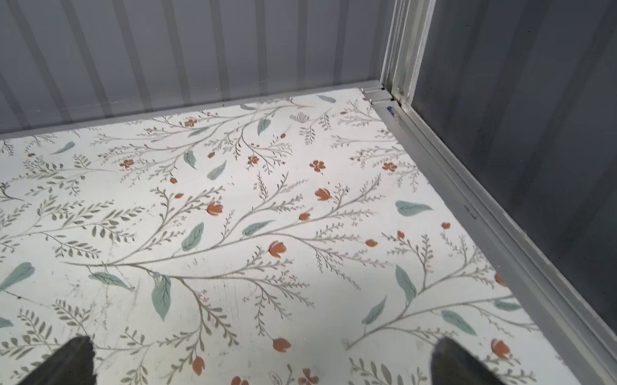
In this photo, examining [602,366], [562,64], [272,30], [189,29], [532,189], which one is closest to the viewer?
[602,366]

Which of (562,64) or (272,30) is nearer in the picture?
(562,64)

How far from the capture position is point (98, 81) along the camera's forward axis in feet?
1.35

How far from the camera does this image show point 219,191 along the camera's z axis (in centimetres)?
33.8

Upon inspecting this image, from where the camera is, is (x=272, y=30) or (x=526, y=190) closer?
(x=526, y=190)

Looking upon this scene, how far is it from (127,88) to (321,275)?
1.166 feet

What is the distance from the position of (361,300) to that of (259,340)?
80 mm

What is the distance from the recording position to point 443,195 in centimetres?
36.3

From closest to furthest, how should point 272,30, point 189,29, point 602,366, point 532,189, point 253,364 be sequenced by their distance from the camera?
point 253,364 < point 602,366 < point 532,189 < point 189,29 < point 272,30

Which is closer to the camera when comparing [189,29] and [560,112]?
[560,112]

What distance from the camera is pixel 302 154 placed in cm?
38.0

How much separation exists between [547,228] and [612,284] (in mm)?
60

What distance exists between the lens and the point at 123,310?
0.25 metres

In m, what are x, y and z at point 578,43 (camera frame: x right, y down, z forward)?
(0.205, -0.109, 0.287)

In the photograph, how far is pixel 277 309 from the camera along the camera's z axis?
0.26 meters

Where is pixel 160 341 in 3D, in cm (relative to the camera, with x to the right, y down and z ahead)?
(-10.6, 9.8, 23.9)

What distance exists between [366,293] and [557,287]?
0.597 feet

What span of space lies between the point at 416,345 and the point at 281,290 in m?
0.10

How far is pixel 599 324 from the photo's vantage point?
0.32 metres

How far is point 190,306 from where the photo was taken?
25.7cm

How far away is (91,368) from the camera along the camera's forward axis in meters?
0.09

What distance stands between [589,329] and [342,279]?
7.17 inches

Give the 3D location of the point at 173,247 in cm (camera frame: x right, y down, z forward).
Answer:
(-12.0, 4.5, 29.1)
